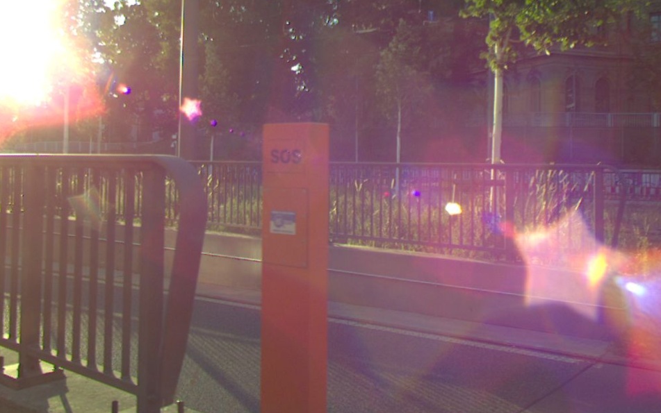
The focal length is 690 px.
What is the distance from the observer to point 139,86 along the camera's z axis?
223ft

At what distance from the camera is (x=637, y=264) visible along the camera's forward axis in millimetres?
8863

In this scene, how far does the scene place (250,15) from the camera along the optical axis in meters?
42.0

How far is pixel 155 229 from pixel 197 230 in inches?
28.2

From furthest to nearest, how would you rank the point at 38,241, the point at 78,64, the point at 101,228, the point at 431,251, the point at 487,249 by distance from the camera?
the point at 78,64
the point at 38,241
the point at 101,228
the point at 431,251
the point at 487,249

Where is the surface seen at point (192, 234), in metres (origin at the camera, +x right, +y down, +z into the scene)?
(-1.98, 0.40, 9.85)

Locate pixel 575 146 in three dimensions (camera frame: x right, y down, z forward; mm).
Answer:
(12763, -3146, 37745)

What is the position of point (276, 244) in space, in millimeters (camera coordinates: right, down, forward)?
(-701, 473, 8913)

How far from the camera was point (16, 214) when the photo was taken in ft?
42.9

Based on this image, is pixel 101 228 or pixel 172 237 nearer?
pixel 172 237

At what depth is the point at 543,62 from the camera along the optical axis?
185 feet

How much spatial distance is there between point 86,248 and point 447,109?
33525 millimetres

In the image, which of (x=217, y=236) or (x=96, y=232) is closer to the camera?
(x=217, y=236)

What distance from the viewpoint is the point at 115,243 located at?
1091cm

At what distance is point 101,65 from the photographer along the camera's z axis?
50.5 feet

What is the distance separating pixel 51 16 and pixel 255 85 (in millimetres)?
40945

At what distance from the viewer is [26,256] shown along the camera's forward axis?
41.1ft

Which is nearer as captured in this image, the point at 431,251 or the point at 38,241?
the point at 431,251

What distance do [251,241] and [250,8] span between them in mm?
36474

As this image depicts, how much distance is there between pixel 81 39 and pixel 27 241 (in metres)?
4.68

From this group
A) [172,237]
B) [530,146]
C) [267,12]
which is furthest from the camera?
[267,12]

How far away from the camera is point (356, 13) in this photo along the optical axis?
42947 millimetres

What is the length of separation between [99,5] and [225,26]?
2887 centimetres
